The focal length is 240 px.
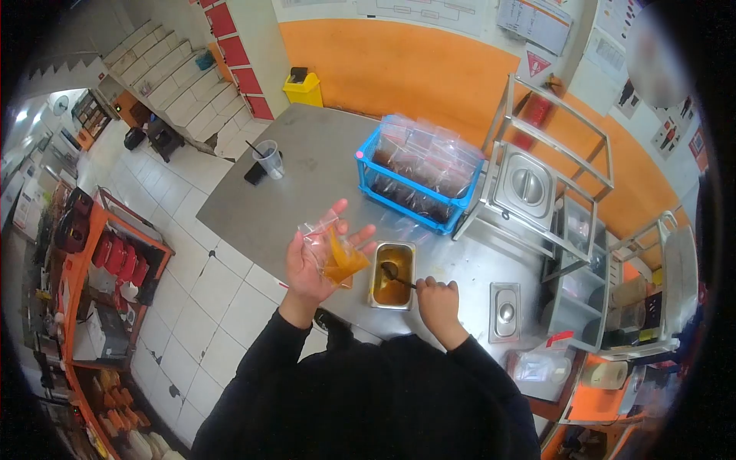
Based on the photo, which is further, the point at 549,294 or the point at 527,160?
the point at 549,294

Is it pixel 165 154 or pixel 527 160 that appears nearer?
pixel 527 160

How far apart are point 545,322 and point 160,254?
7.987 ft

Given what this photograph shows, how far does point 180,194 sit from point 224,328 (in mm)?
1472

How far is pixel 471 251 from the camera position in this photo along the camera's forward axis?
642mm

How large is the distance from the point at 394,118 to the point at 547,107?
1.158 m

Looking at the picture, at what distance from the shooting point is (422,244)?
672 mm

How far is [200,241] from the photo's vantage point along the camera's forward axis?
1670 mm

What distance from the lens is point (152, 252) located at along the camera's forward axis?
1.426 meters

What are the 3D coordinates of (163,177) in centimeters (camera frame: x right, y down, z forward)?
(-214.6, -57.7, 197.3)

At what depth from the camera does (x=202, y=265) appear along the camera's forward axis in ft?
5.131

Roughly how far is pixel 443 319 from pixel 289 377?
0.293 metres

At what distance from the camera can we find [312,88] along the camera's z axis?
70.62 inches

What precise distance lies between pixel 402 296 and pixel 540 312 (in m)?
0.459

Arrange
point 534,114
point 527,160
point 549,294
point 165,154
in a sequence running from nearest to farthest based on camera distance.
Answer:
point 527,160 < point 549,294 < point 534,114 < point 165,154

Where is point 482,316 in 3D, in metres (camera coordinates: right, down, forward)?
(0.362, 0.243, 0.554)

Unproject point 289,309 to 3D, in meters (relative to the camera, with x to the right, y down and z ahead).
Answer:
(-0.092, 0.116, 0.320)

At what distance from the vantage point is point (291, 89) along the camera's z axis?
69.35 inches

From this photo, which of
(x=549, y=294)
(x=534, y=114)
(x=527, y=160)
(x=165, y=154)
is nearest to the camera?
(x=527, y=160)

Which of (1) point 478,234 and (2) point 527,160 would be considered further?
(1) point 478,234

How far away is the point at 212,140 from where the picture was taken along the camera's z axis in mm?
1939

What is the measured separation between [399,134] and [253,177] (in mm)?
552

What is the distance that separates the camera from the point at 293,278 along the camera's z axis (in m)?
0.299
